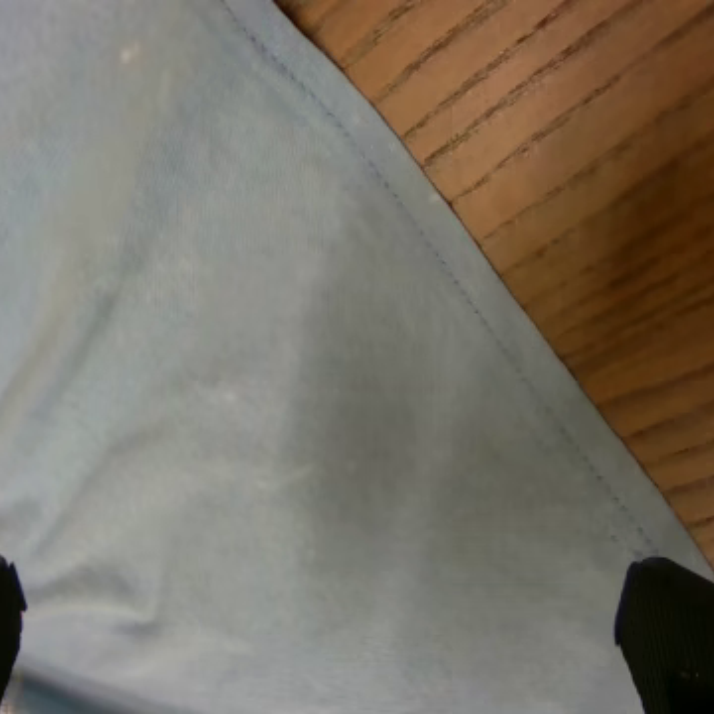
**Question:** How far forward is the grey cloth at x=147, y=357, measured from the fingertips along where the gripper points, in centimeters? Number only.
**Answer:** 10

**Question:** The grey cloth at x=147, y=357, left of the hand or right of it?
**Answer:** left

